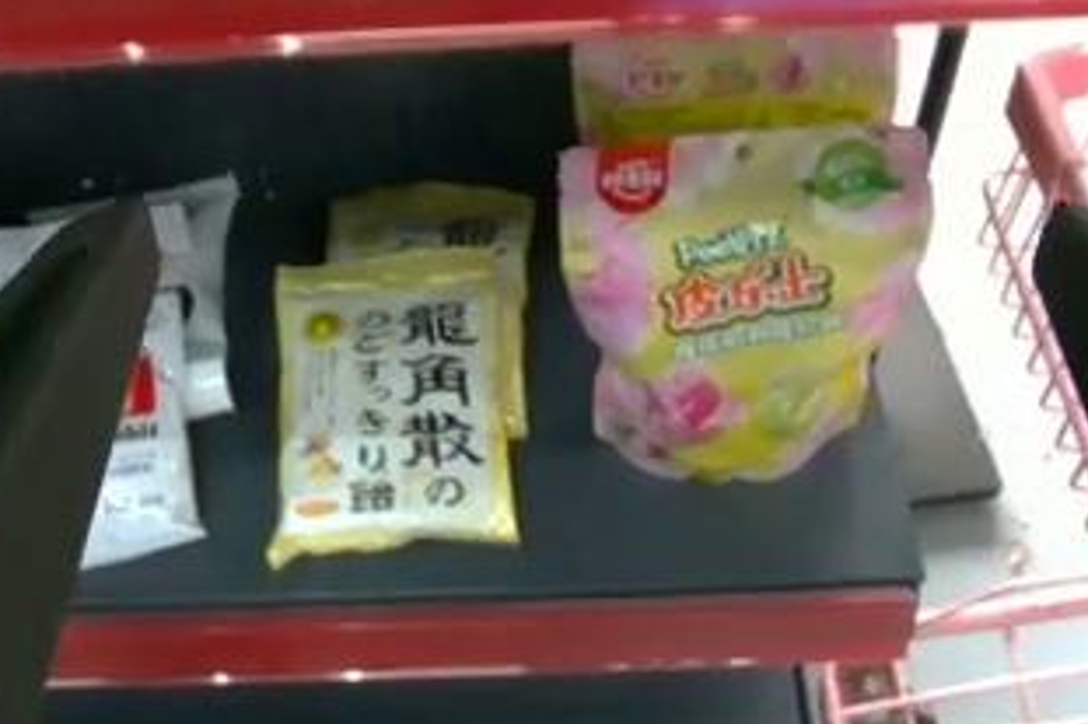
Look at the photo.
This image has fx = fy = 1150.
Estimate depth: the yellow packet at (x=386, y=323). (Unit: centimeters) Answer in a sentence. The yellow packet at (x=386, y=323) has a depth from the camera of 67.3 cm.
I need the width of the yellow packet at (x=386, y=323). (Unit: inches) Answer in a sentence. The true width of the yellow packet at (x=386, y=323) is 4.7 in.
